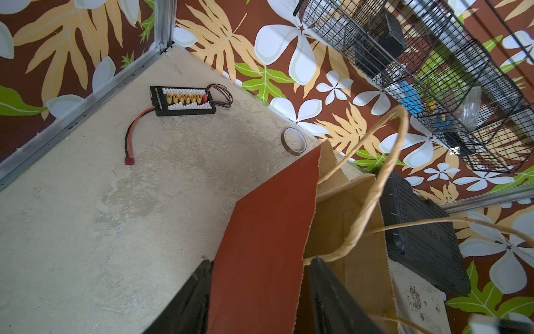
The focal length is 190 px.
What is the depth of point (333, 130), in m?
0.657
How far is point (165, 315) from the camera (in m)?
0.062
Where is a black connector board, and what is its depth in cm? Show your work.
Pixel: (188, 108)
Edge pixels: (182, 87), (182, 115)
Size in the image = 115 - 87 = 28 px
True size ≈ 7.1 cm
Depth = focal length * true size / size in the image = 190 * 7.1 / 28 = 48.2 cm
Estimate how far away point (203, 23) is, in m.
0.509
